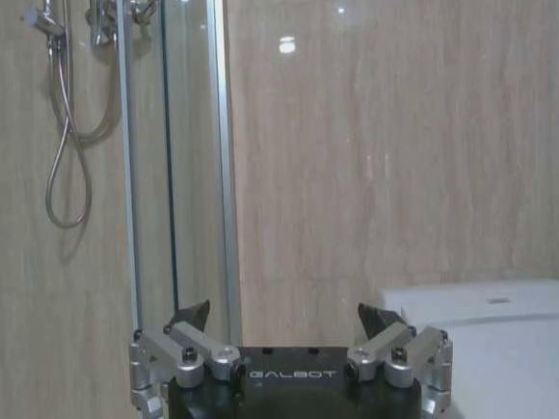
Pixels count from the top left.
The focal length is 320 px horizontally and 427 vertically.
**what is distance of the spot at pixel x=424, y=97 to the camera
Roughly is fine.**
About 0.89 m.

**what is distance of the spot at pixel x=336, y=187 to the camera
Roughly is fine.**
About 0.89 m.

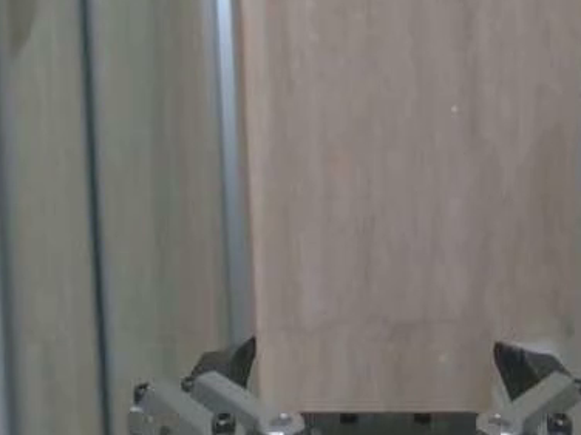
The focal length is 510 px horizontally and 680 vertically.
**what is distance of the spot at pixel x=274, y=361 to the camera
Roughly is fine.**
About 0.79 m.

**what is distance of the spot at pixel x=441, y=273 to the camera
Roughly is fine.**
About 0.76 m.

